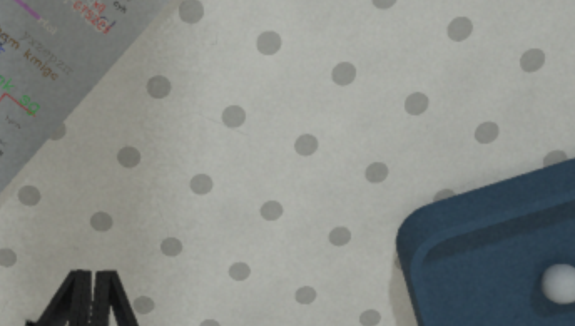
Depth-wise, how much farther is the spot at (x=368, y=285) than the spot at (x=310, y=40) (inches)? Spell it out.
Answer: Two inches
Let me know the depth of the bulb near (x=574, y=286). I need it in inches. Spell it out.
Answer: Sixteen inches
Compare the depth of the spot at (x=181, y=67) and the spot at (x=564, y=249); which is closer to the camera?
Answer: The spot at (x=181, y=67)
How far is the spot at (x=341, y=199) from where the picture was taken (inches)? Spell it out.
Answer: Sixteen inches
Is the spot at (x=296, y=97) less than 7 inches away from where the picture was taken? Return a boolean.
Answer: False
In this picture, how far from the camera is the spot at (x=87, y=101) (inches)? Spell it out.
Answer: Fourteen inches
